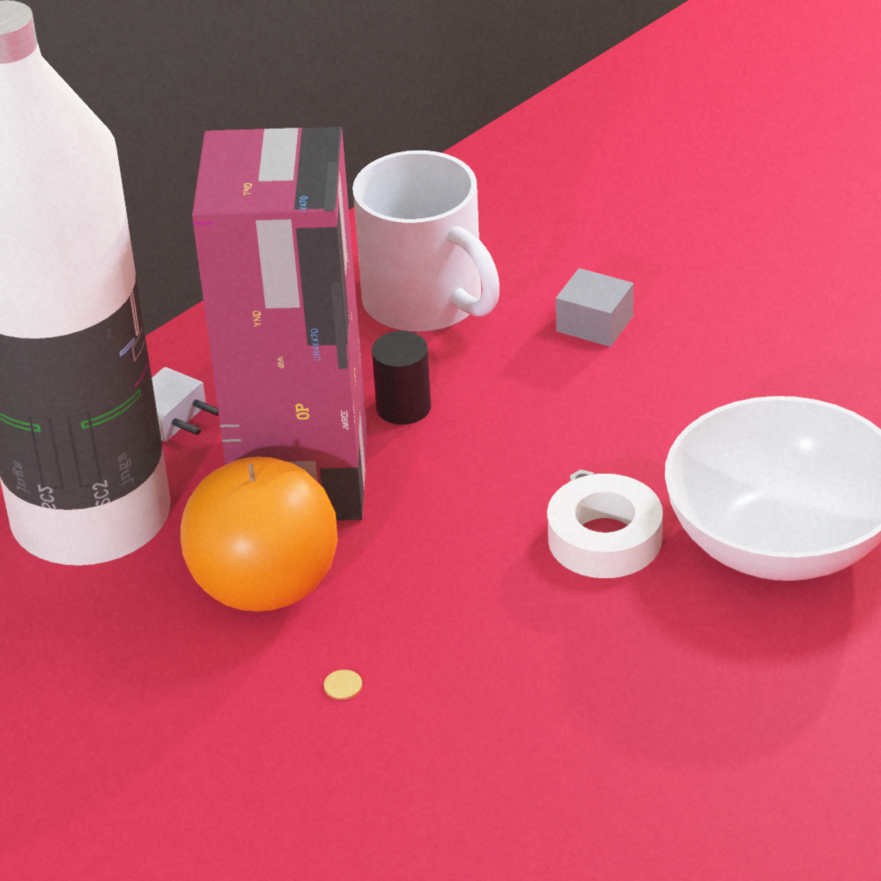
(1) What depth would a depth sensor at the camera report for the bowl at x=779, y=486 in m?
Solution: roughly 1.36 metres
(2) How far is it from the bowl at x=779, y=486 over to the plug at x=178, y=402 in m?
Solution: roughly 0.34 metres
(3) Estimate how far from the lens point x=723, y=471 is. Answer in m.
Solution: roughly 1.35 metres
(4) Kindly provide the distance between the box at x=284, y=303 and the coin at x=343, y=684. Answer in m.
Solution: roughly 0.19 metres
